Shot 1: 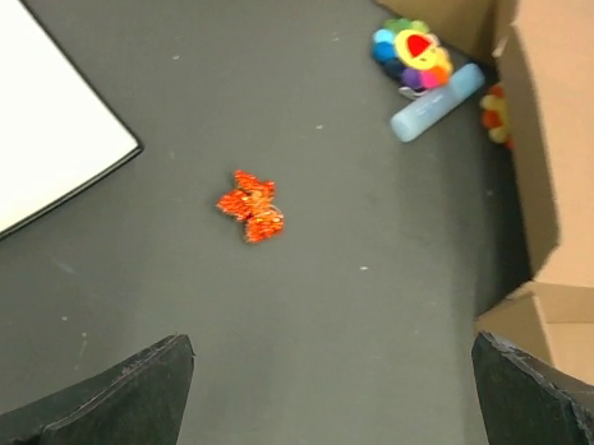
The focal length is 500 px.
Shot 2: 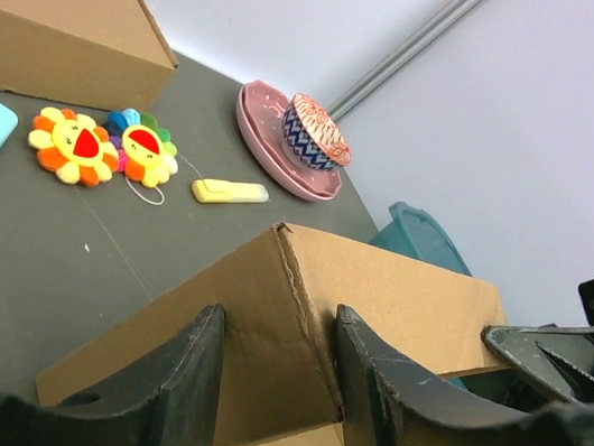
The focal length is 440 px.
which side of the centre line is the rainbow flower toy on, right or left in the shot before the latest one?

right

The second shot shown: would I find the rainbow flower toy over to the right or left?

left

